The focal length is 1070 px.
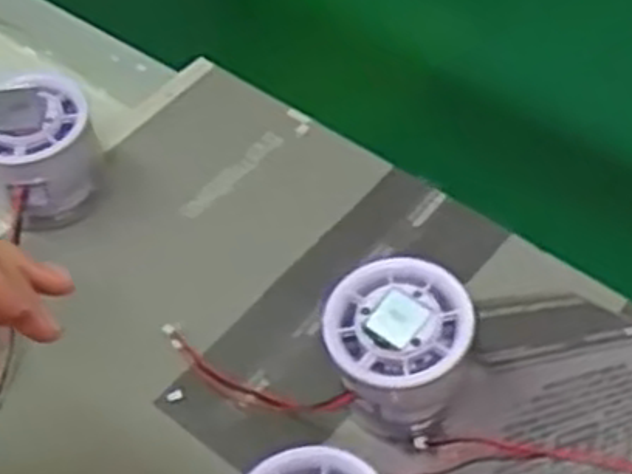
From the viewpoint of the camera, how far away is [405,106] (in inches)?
35.04

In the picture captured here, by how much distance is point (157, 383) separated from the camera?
48.5cm

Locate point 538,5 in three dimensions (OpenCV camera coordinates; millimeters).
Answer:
(165, -172, 786)

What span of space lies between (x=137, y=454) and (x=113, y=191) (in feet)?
0.516

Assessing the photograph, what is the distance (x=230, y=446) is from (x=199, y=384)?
0.035 meters

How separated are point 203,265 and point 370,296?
123 mm

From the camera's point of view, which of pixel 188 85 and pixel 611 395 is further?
pixel 188 85

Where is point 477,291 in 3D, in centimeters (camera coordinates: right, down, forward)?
(7.5, 2.6, 49.5)

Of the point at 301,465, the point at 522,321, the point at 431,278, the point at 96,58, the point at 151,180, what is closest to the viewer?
the point at 301,465

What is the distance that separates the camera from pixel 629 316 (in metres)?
0.479

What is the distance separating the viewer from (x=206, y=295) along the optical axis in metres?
0.515

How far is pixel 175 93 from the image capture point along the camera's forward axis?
60.6 cm

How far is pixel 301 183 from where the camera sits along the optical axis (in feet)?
1.824

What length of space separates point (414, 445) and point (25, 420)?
0.173 meters

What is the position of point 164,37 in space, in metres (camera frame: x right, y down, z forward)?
(-0.127, -0.168, 0.914)

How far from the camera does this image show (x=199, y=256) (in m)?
0.533

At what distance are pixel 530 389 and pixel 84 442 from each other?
195 millimetres

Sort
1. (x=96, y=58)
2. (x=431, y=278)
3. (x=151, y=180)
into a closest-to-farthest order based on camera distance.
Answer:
1. (x=431, y=278)
2. (x=151, y=180)
3. (x=96, y=58)

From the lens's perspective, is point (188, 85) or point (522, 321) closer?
point (522, 321)

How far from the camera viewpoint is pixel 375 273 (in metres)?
0.440

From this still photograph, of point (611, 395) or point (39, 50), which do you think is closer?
point (611, 395)

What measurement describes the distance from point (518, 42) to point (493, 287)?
35.8 centimetres

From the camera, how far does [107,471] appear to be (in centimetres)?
45.7
